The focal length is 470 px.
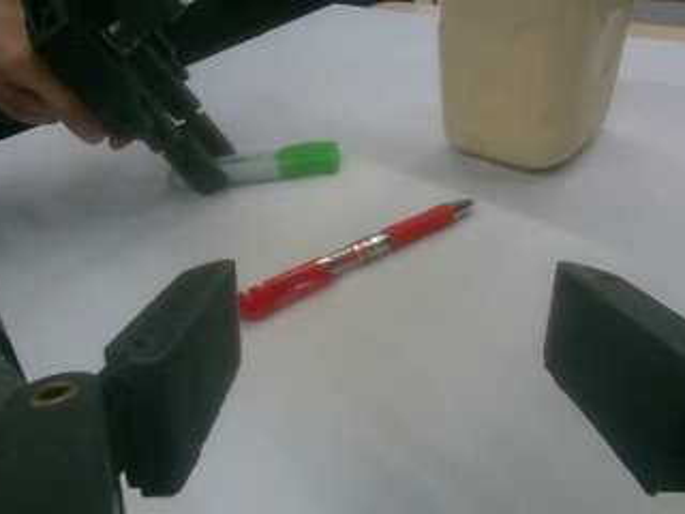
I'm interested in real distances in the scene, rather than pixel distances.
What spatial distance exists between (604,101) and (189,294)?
27.8cm

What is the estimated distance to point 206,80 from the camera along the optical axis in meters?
0.486

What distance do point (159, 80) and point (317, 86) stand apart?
0.532ft

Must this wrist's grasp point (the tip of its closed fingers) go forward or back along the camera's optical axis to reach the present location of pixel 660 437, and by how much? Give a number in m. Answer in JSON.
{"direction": "back", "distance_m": 0.043}

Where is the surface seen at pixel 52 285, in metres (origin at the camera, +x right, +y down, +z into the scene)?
(-0.168, 0.017, 0.272)

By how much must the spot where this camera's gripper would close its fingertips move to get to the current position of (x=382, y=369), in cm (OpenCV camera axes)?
(0.6, 4.0, 8.1)

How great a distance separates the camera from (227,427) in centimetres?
18.5

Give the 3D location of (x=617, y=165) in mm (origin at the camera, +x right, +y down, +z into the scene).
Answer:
(161, -53, 269)

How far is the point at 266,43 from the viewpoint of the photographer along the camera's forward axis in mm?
550

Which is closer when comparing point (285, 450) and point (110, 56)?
point (285, 450)

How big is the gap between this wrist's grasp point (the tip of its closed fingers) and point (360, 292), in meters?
0.116

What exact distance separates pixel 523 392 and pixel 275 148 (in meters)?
0.252

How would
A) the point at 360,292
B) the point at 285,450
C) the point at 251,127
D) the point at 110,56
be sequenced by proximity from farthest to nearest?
the point at 251,127, the point at 110,56, the point at 360,292, the point at 285,450

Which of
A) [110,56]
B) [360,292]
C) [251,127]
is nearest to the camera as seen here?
[360,292]

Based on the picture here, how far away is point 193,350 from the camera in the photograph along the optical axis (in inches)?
2.97

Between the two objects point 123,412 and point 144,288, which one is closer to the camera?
point 123,412

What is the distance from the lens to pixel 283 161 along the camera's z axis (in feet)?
1.028

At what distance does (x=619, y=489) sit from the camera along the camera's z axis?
14.5 cm

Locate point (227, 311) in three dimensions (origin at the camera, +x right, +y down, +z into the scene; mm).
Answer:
(-23, 11, 92)

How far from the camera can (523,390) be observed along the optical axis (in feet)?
0.576

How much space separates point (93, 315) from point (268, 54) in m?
0.377

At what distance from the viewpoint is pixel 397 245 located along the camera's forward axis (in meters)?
0.242

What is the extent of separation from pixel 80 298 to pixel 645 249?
29.4 centimetres

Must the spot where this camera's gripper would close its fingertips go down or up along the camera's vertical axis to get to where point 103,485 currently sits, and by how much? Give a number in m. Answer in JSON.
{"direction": "down", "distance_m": 0.017}

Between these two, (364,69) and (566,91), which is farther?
(364,69)

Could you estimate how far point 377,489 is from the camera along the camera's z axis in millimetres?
158

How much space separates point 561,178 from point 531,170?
0.018 m
